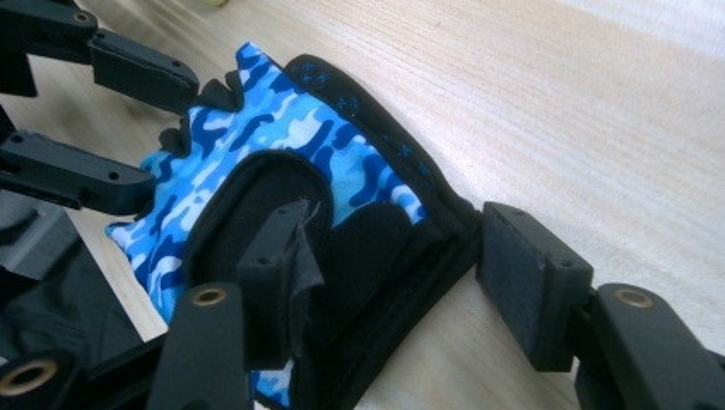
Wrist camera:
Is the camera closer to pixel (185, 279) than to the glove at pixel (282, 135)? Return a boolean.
True
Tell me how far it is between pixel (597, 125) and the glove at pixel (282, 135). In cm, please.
About 9.9 centimeters, straight-line.
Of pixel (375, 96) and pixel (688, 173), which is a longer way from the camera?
Pixel (375, 96) is the farther one.
